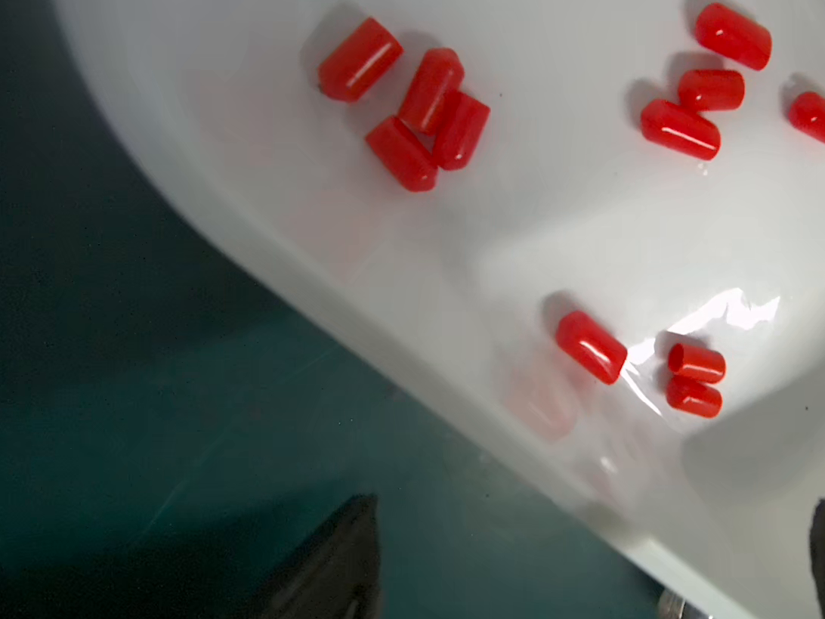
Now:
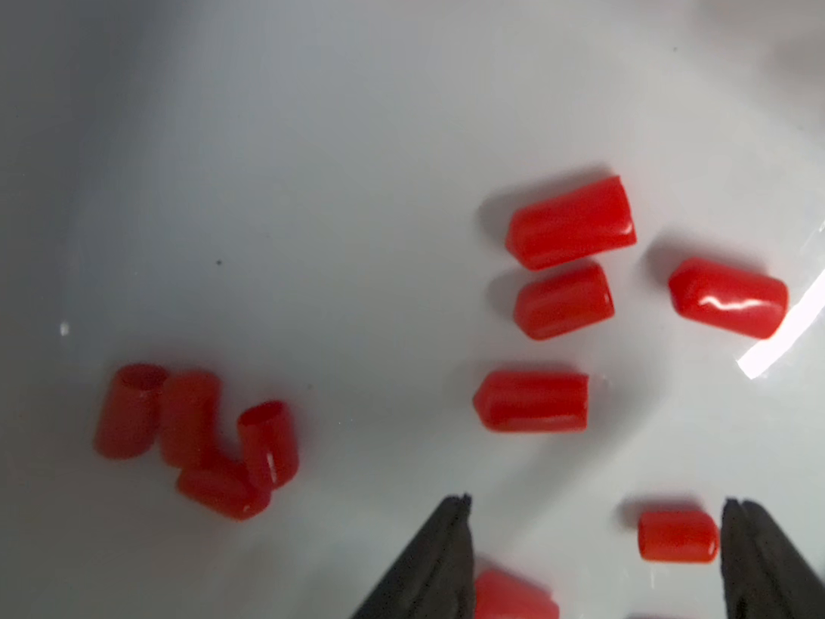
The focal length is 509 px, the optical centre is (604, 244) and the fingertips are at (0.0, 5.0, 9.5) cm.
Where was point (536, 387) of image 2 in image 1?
[687, 123]
